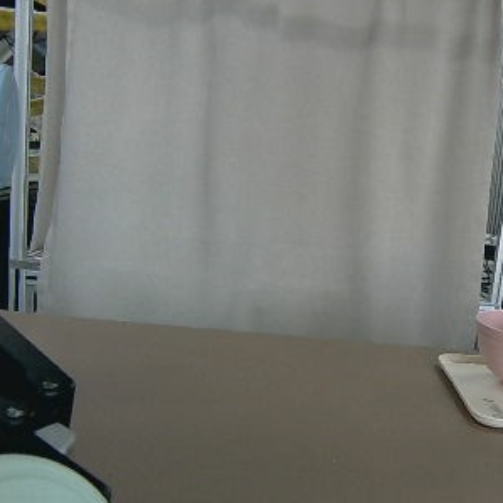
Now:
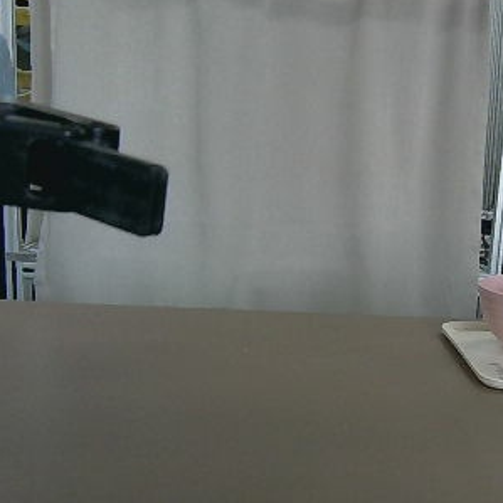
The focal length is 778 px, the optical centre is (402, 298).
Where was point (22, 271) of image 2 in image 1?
[25, 279]
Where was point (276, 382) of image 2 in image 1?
[269, 410]
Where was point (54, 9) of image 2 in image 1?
[71, 22]
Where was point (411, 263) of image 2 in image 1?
[412, 288]
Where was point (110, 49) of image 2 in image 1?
[124, 64]
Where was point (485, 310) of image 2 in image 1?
[482, 344]
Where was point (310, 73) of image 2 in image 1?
[321, 96]
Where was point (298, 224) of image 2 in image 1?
[302, 245]
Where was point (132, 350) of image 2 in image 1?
[127, 370]
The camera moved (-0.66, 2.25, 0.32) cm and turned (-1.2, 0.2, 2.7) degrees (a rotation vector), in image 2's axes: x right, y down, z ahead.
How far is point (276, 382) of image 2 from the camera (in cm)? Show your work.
In image 1: (269, 410)
Lens distortion: small
Corrected for the turn = (269, 410) rotated by (1.2, -0.2, -2.7) degrees = (272, 400)
Disparity in y = 400 − 382 = 18 px
Pixels from centre = 400 − 298 = 102 px
Depth = (focal length × move down − pixels from centre × move ahead) ÷ disparity = (778 × 2.25 − 102 × 0.32) ÷ 18 = (1750.5 − 32.64) ÷ 18 = 1717.86 ÷ 18 = 95.4 cm
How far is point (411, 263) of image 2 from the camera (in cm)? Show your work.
In image 1: (412, 288)
Lens distortion: small
Corrected for the turn = (412, 288) rotated by (1.2, -0.2, -2.7) degrees = (408, 271)
Disparity in y = 271 − 263 = 8 px, too small to triangulate
Depth by eye ≈ 198.0 cm
